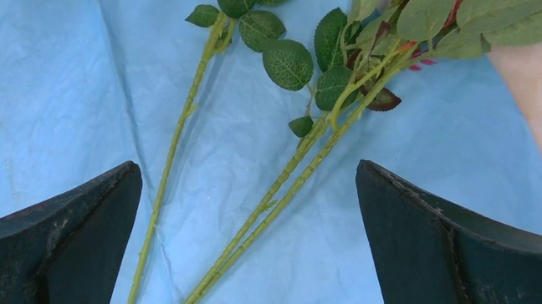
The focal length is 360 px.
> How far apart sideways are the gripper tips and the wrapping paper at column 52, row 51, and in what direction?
The left/right displacement of the wrapping paper relative to the tool tip is 7.3 in to the left.
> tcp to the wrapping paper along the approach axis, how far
Looking down the gripper's axis, the fingertips are behind the wrapping paper by 7.2 in.
